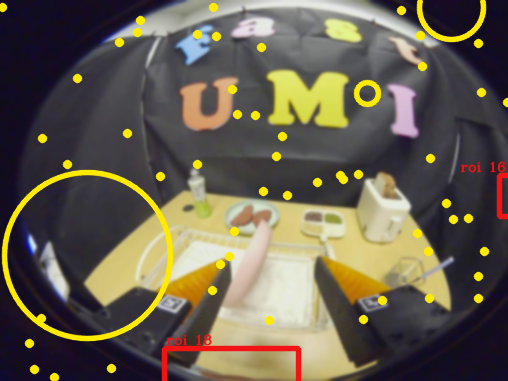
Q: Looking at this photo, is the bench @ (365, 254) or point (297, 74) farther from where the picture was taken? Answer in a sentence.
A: For the bench @ (365, 254) versus point (297, 74), the deeper object is point (297, 74).
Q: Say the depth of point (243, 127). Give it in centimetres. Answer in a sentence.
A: The scene depth at point (243, 127) is 75.7 cm.
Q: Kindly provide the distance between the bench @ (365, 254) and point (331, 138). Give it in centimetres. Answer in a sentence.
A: The distance separating the bench @ (365, 254) and point (331, 138) is roughly 56.3 cm.
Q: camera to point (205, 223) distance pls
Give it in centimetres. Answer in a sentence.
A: The scene depth at point (205, 223) is 62.5 cm.
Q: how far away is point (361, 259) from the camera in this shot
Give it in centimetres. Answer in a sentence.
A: The photo places point (361, 259) at a depth of 38.7 cm.
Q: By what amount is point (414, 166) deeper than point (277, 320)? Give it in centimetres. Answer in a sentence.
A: Subtracting the depth of point (277, 320) from that of point (414, 166) gives 32.1 cm.
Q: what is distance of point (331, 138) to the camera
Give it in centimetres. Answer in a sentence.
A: The camera is separated from point (331, 138) by 67.1 cm.
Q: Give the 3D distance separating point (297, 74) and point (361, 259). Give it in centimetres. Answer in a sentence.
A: Measured point to point, point (297, 74) and point (361, 259) are 87.6 cm apart.
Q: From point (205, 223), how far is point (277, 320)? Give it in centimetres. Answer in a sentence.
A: The distance of point (205, 223) from point (277, 320) is about 47.2 cm.
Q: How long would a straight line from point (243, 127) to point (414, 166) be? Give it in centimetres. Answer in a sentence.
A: The distance separating point (243, 127) and point (414, 166) is roughly 90.3 cm.
